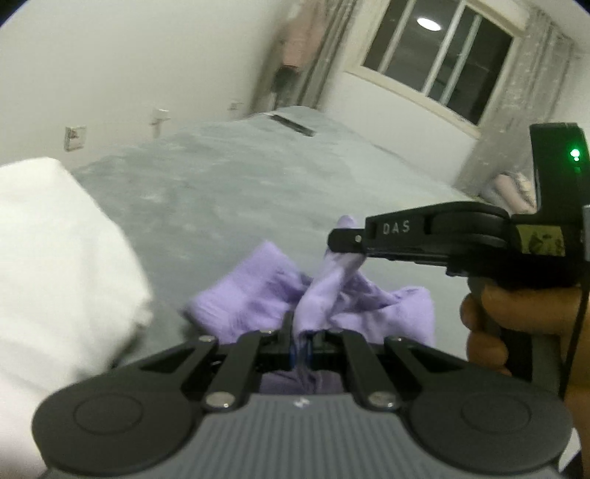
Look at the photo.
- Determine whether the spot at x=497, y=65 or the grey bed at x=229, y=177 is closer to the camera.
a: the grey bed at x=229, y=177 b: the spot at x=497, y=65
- a: the grey bed at x=229, y=177
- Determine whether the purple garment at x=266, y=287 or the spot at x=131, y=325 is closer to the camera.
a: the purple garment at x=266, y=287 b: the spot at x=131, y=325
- b: the spot at x=131, y=325
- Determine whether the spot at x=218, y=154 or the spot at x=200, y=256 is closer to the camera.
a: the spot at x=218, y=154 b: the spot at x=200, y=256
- b: the spot at x=200, y=256
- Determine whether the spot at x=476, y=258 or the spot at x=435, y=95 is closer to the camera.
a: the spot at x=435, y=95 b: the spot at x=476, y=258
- b: the spot at x=476, y=258
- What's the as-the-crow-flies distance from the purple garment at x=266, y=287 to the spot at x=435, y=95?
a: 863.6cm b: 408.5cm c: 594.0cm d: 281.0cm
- d: 281.0cm
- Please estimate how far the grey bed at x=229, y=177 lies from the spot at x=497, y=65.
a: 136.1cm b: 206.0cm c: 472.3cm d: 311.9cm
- d: 311.9cm
